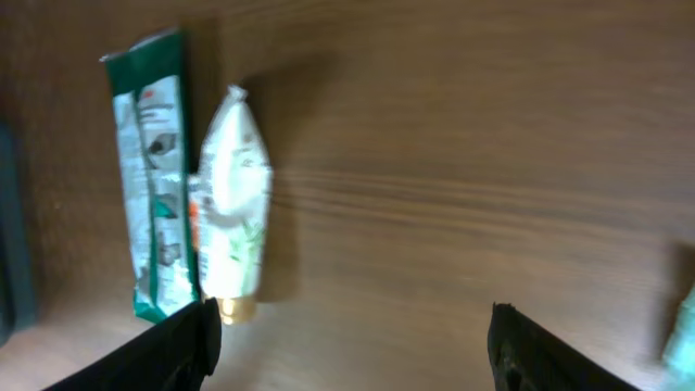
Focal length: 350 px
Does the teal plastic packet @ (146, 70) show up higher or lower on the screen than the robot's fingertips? Higher
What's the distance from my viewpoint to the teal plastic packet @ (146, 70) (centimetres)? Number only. 36.3
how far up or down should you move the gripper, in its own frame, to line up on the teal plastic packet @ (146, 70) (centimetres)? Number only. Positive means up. 3.8
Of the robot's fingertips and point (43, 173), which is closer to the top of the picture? Point (43, 173)
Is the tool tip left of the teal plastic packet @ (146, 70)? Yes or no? No
